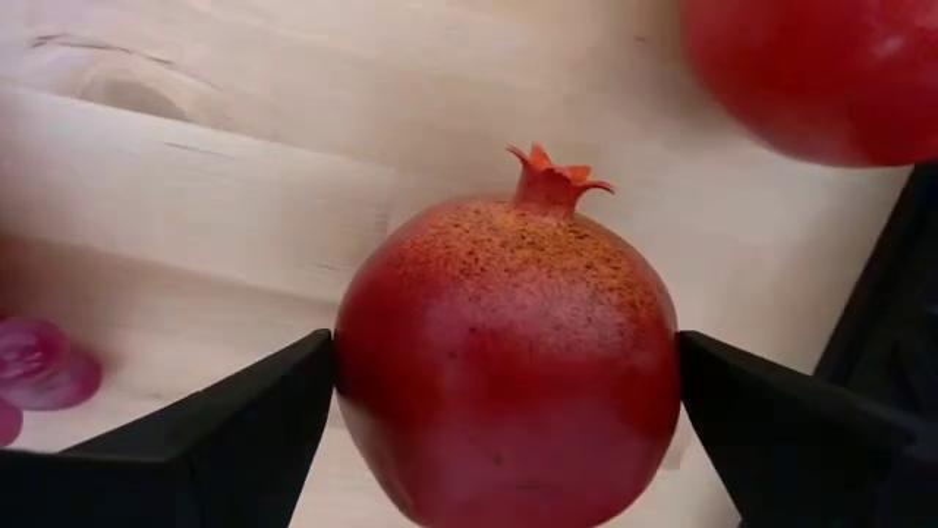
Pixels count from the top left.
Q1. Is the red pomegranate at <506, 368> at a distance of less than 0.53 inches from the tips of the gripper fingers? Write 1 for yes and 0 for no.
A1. 0

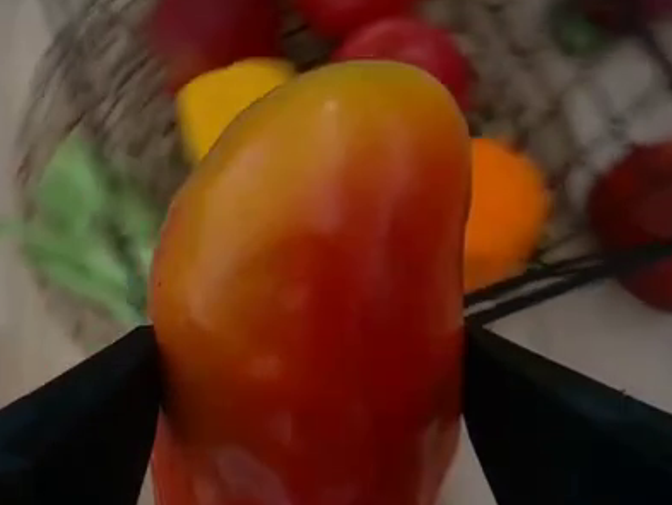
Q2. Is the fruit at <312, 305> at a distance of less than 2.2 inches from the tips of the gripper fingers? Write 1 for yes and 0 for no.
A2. 1

